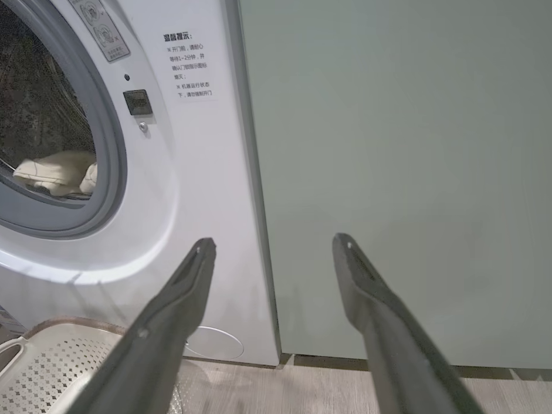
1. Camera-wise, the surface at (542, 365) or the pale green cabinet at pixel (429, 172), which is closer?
The pale green cabinet at pixel (429, 172).
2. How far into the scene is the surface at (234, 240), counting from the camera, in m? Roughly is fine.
0.33 metres.
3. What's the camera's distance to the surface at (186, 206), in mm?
309 millimetres.
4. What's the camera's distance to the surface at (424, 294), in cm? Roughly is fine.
35 centimetres.
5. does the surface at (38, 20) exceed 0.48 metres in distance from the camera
No.
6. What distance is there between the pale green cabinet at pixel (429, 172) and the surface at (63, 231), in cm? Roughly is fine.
46 centimetres.
